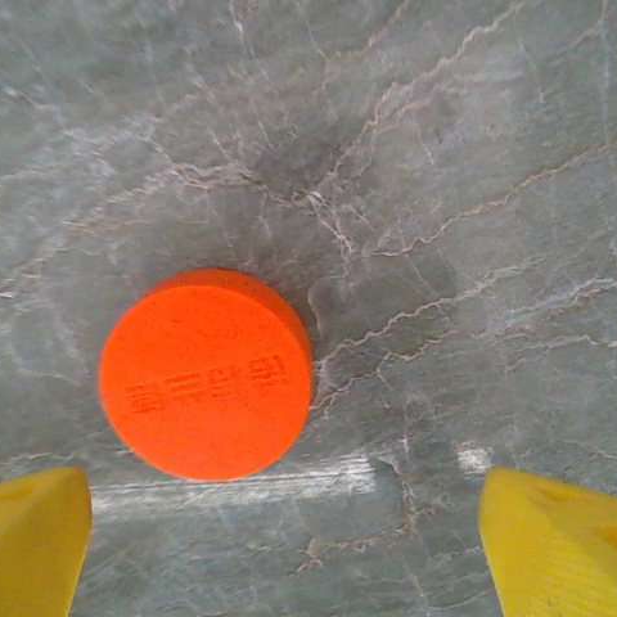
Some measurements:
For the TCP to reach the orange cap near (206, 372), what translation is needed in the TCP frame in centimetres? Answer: 1.8 cm left; 0.8 cm up; 2.8 cm forward
